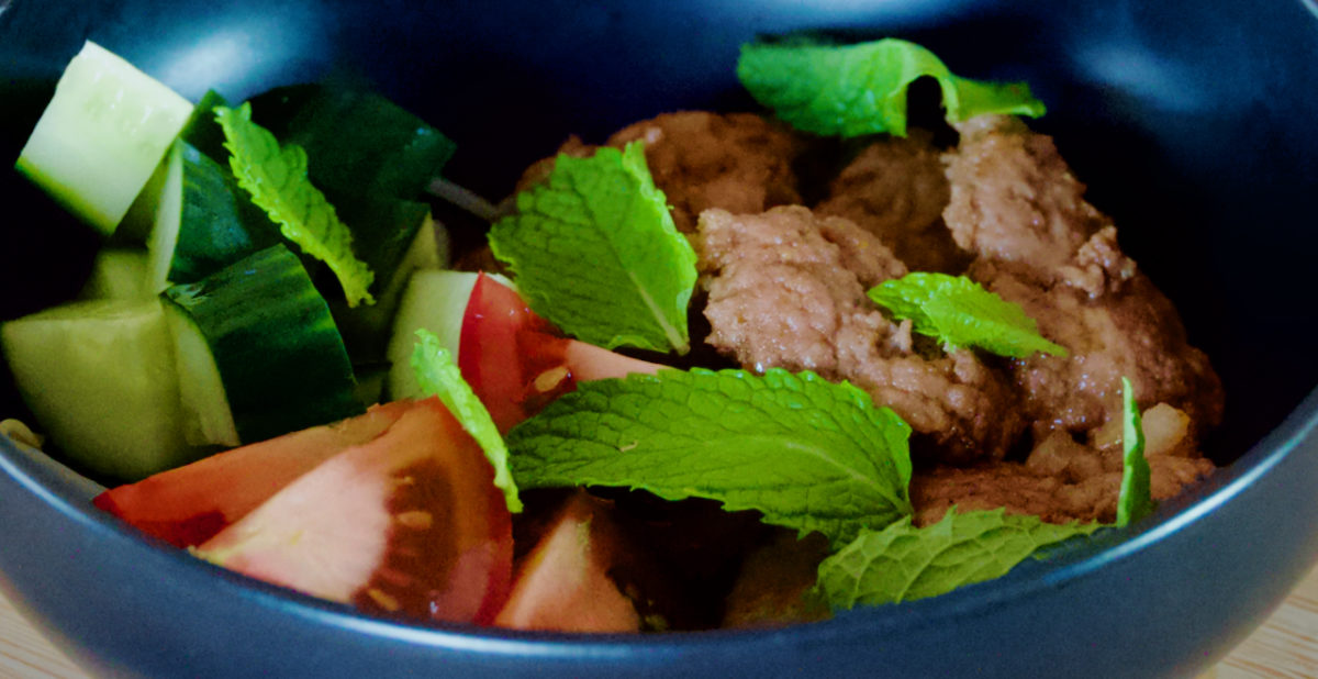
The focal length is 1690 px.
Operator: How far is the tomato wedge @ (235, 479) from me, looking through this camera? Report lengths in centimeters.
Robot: 19.3
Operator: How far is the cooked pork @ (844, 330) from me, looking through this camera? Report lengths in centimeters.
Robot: 22.0
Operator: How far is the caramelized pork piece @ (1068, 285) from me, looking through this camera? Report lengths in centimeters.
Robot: 23.3
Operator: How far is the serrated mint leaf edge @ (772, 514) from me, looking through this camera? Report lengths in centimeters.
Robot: 19.5
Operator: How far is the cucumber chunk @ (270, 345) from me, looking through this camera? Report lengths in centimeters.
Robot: 20.8
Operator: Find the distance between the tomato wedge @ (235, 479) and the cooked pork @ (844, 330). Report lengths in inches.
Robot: 3.1
